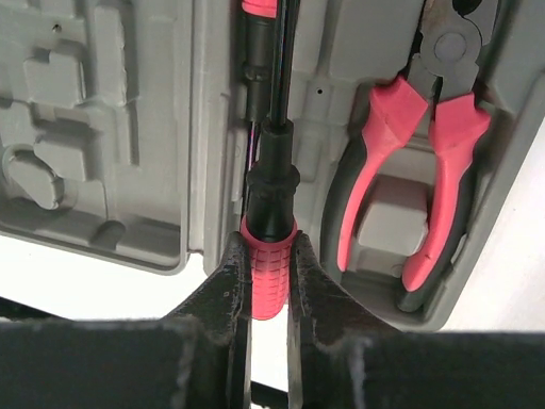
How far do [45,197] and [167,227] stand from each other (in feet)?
0.222

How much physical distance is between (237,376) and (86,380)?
33 mm

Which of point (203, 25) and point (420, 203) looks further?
point (420, 203)

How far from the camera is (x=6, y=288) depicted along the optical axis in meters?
0.295

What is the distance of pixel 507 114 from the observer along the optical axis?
147 mm

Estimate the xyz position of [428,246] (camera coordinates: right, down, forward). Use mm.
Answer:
(68, 18, 179)

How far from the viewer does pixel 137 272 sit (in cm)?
25.9

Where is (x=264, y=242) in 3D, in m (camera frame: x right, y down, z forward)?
(-0.003, 0.012, 0.136)

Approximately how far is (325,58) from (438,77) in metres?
0.042

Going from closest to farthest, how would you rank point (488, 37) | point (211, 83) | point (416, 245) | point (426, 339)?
1. point (426, 339)
2. point (488, 37)
3. point (211, 83)
4. point (416, 245)

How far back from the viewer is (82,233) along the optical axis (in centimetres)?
22.6

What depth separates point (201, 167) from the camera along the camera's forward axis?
184mm

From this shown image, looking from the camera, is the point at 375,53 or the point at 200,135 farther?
the point at 200,135

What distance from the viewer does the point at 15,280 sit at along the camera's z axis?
0.946ft

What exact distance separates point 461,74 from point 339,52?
0.143 ft

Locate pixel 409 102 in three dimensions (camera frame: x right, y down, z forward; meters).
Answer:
(0.050, -0.037, 0.150)

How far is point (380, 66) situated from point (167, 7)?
89 millimetres

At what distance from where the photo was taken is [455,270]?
0.180 meters

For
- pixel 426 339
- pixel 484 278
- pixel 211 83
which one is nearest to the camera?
pixel 426 339

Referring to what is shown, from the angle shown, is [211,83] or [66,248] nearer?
[211,83]

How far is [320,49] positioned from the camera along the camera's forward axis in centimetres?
15.3

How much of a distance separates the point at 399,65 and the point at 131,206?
153mm

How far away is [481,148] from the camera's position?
0.523 feet
